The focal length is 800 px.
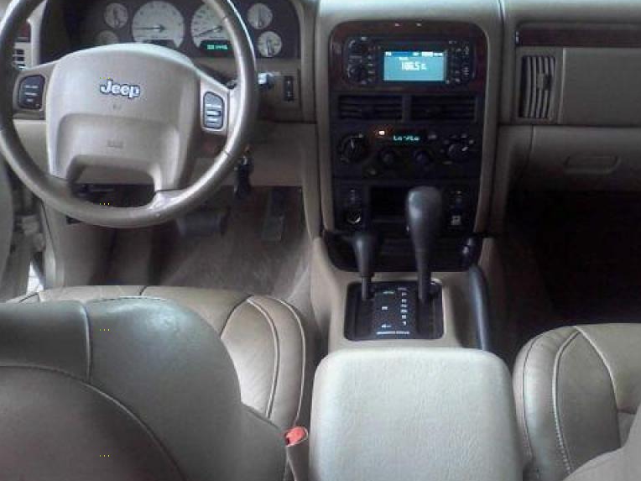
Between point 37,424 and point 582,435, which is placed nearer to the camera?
point 37,424

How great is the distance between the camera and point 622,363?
141 cm

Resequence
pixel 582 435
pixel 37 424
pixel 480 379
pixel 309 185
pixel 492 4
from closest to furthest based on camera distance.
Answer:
pixel 37 424, pixel 480 379, pixel 582 435, pixel 492 4, pixel 309 185

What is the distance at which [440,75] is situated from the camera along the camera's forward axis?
1697 millimetres

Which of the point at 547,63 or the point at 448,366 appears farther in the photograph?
the point at 547,63

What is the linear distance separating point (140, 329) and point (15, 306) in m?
0.10

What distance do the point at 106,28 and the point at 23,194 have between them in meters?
0.51

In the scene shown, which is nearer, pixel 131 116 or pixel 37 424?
pixel 37 424

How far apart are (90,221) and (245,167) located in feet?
1.43

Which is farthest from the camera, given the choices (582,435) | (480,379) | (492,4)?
(492,4)

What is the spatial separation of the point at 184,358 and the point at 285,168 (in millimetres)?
1308

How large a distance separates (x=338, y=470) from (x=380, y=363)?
0.59 ft

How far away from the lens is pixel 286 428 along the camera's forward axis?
4.63ft

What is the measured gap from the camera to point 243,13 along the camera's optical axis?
1.75 metres

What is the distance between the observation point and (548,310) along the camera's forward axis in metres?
2.31

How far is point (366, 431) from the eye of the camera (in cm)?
104

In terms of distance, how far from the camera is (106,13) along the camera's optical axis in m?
1.80

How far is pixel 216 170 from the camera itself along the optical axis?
1450mm

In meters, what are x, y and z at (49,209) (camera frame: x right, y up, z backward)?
(-0.70, 0.08, -2.11)

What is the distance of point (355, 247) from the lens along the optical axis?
1.96m

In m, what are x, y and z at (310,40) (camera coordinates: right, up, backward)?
(-0.02, 0.43, -1.71)

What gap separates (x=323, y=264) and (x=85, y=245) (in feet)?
2.28

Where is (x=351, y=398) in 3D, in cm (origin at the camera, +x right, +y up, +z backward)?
(4, -21, -108)
